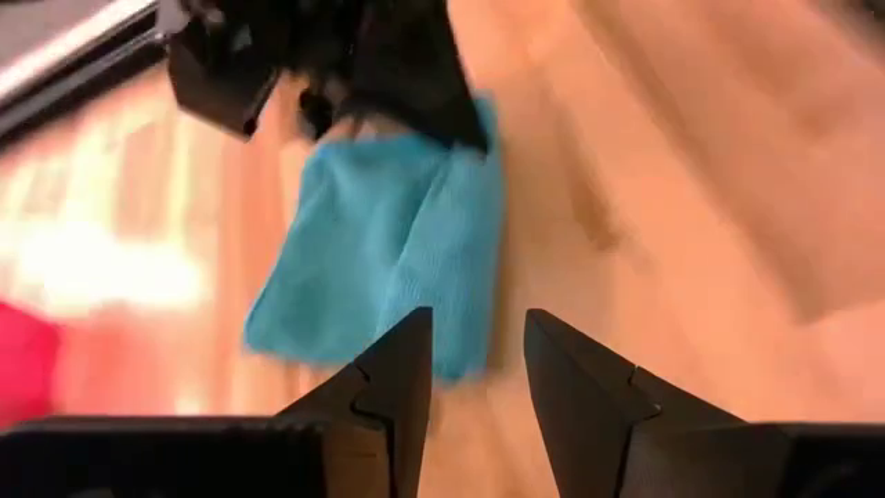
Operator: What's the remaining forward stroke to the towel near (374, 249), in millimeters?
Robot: 129 millimeters
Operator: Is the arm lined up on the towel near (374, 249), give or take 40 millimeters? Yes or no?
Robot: No
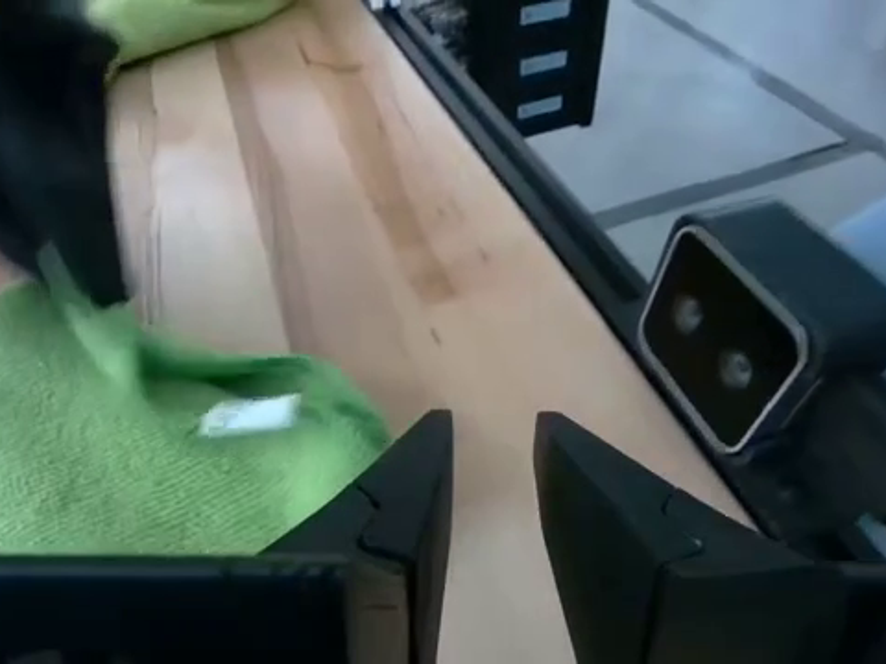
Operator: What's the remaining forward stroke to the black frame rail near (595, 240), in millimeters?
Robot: 119 millimeters
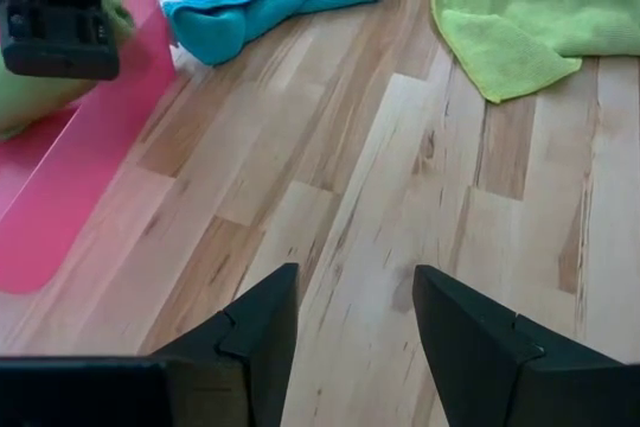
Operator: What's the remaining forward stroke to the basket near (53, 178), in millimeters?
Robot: 138 millimeters
